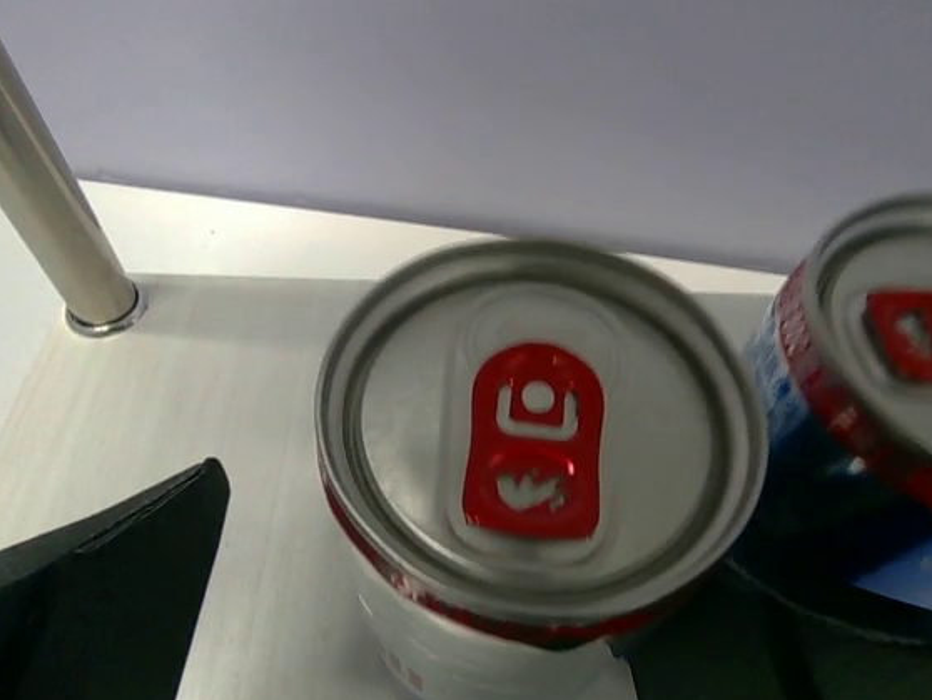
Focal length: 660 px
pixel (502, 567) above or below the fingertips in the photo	Below
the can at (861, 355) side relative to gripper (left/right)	Right
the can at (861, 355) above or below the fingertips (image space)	Above
